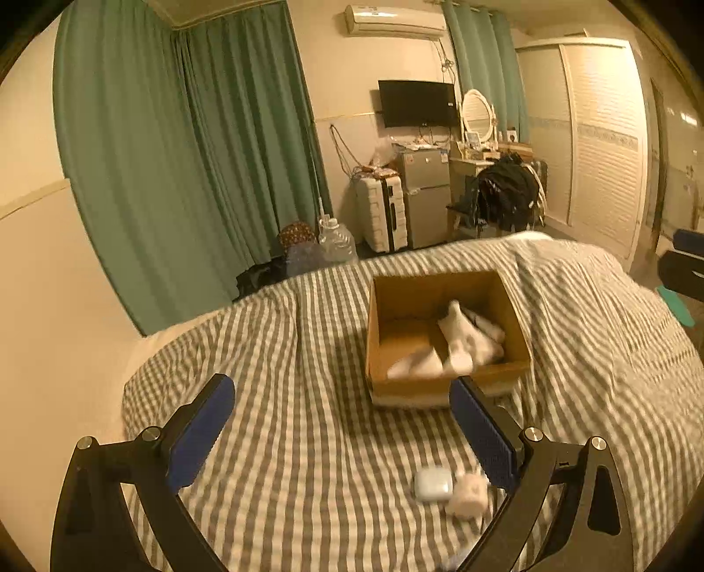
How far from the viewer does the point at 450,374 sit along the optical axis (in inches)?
11.81

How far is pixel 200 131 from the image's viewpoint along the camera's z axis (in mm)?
1618

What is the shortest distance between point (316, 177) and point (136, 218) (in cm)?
162.4

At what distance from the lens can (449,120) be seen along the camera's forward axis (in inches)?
75.22

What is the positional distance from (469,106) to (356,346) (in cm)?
260.7

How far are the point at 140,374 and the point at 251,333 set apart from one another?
13.54 inches

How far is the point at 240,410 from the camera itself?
310 mm

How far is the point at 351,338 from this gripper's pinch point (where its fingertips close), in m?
0.361

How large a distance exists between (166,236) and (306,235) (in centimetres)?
133.0

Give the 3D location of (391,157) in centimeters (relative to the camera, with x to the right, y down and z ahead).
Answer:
(39.9, -115.0, 192.6)

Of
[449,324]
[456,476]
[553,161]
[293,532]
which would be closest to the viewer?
[293,532]

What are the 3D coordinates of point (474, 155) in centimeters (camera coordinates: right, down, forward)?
(117.6, -129.1, 193.3)

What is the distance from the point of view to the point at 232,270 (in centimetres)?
211.6

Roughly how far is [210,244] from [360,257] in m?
1.167

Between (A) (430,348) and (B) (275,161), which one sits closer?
(A) (430,348)

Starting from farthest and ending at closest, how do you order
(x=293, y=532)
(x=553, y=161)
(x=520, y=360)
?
(x=553, y=161), (x=520, y=360), (x=293, y=532)

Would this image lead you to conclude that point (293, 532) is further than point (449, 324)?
No

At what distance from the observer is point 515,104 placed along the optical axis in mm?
1828

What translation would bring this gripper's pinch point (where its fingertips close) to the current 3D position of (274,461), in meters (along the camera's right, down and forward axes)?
(-0.079, 0.155, 0.144)

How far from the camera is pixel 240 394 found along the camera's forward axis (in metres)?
0.329

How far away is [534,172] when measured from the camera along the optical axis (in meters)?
1.215

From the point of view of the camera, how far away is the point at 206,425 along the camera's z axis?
0.084m

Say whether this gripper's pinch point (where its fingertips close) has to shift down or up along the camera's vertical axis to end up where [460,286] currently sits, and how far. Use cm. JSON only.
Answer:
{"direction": "up", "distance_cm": 6.1}

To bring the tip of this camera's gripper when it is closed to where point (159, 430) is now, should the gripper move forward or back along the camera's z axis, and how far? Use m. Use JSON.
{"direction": "back", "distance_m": 0.064}

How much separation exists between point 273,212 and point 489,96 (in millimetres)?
2424

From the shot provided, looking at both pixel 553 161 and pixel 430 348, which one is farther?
pixel 553 161

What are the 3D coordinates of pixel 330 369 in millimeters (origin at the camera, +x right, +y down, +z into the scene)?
(-18, 111, 434)
